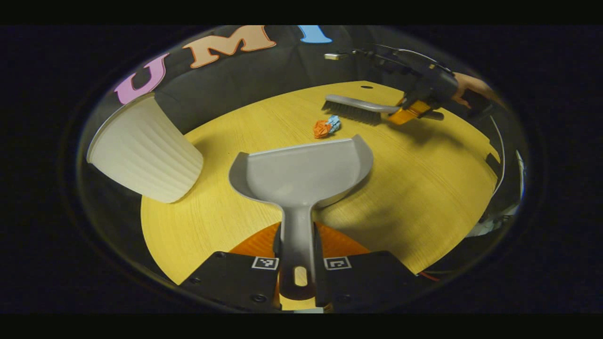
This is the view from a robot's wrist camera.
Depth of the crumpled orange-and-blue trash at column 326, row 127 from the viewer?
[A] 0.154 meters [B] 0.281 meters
B
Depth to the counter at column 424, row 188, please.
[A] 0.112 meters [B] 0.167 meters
B
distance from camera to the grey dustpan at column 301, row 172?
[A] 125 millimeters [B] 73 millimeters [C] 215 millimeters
C
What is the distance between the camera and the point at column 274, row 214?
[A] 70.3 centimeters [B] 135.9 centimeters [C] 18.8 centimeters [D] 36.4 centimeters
C
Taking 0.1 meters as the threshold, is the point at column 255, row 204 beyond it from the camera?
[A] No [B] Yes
B
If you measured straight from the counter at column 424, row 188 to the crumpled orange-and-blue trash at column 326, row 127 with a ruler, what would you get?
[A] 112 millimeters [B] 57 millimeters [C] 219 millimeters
C
